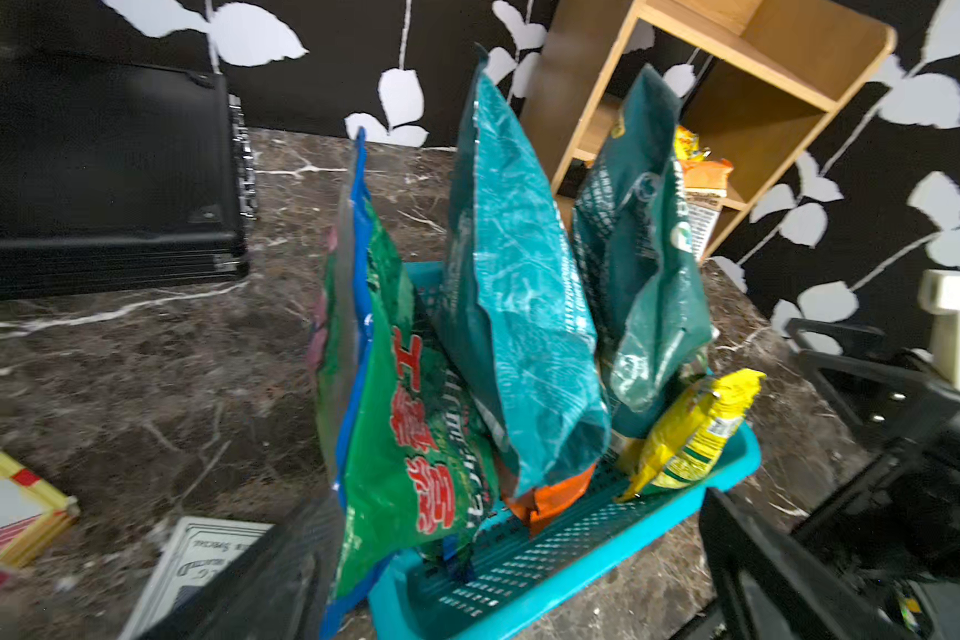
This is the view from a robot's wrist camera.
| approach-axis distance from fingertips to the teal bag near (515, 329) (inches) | 2.4 |
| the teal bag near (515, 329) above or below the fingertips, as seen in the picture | above |
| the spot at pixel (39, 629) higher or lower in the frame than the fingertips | lower |
